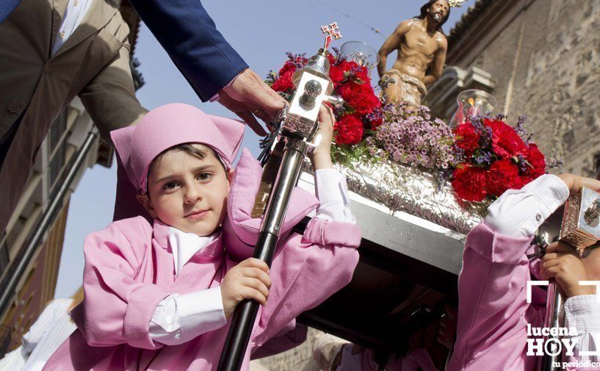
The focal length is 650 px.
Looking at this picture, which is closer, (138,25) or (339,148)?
(339,148)

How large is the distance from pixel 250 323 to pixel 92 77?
1.58 m

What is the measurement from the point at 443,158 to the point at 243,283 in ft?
4.12

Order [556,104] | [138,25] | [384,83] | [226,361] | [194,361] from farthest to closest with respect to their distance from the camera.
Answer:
[138,25] → [556,104] → [384,83] → [194,361] → [226,361]

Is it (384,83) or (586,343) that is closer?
(586,343)

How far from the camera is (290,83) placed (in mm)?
2776

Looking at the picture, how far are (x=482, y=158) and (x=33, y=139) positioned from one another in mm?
1805

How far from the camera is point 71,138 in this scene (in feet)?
66.7

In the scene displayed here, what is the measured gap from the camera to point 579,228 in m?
2.24

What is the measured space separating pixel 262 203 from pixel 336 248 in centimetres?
27

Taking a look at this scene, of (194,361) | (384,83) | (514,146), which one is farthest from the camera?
(384,83)

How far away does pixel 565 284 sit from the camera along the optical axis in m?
2.22

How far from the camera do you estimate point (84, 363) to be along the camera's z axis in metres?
1.96

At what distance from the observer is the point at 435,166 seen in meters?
2.73

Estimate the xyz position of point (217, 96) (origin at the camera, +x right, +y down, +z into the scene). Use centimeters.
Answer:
(-31, -33, 240)

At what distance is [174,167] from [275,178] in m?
0.37

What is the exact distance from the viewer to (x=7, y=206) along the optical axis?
8.18 feet

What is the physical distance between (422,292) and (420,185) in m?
0.60

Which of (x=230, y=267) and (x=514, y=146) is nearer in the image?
(x=230, y=267)

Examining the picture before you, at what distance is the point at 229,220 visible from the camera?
82.9 inches

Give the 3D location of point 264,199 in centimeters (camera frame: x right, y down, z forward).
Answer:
(-11, 4, 208)

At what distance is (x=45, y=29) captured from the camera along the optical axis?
2.45 meters

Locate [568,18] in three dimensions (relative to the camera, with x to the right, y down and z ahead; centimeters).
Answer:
(366, -228, 894)
